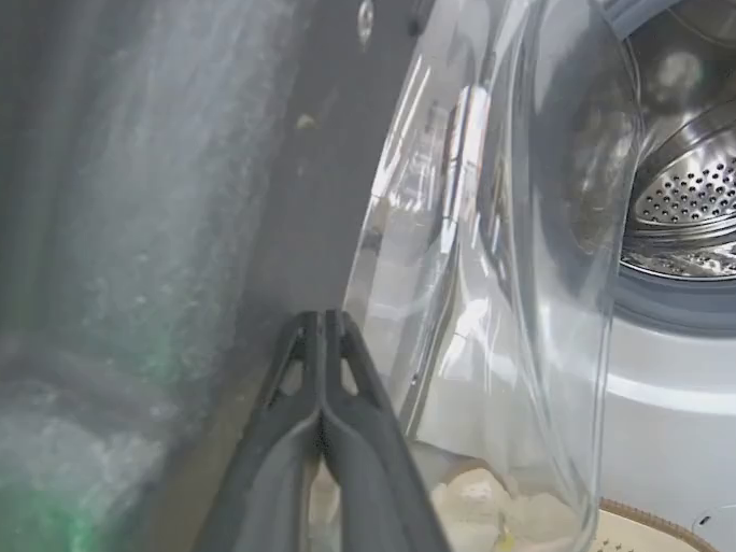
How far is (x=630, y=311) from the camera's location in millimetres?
526

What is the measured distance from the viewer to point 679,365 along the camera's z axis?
1.749ft

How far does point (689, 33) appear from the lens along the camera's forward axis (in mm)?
597

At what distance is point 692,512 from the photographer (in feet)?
1.981

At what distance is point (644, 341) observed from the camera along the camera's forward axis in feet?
1.753

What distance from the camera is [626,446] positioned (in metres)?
0.584

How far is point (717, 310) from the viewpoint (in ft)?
1.643

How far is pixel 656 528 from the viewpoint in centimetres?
52.5
